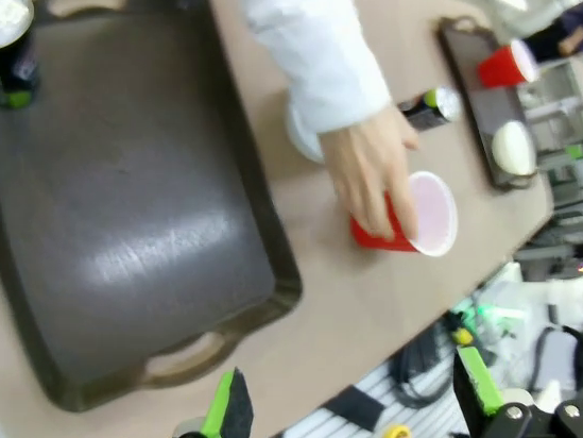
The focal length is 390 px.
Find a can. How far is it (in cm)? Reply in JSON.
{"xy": [435, 108], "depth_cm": 46.7}
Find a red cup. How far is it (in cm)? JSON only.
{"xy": [511, 66], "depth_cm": 70.9}
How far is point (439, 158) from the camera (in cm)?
63.7
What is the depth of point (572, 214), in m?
2.257
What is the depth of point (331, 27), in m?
0.284
